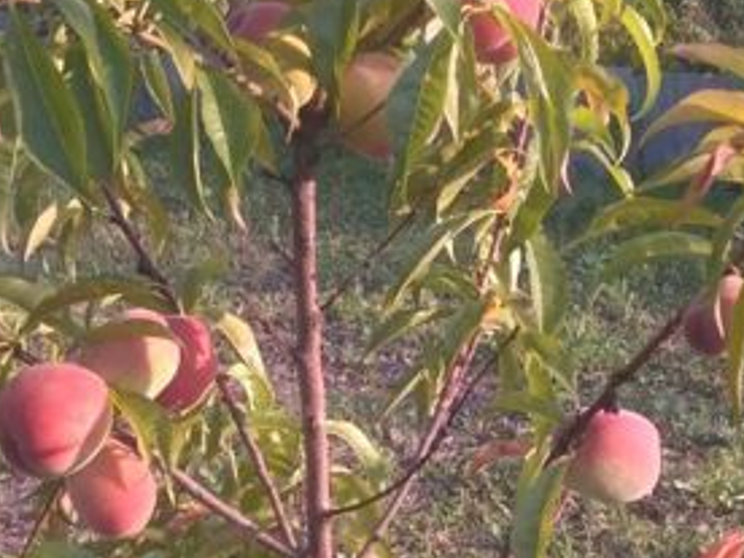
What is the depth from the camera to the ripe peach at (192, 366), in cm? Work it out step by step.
Edges: (191, 315), (179, 418)
Actual size across the view: about 6.3 cm
Size in pixels = sqrt((191 - 179)^2 + (418 - 315)^2) = 104 px
Focal length: about 2070 px
Depth = focal length * actual size / size in pixels = 2070 * 6.3 / 104 = 125.4 cm
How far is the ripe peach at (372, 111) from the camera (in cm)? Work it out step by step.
Edges: (375, 51), (360, 156)
Actual size across the view: about 6.1 cm
Size in pixels = sqrt((375 - 360)^2 + (156 - 51)^2) = 106 px
Depth = focal length * actual size / size in pixels = 2070 * 6.1 / 106 = 119.1 cm
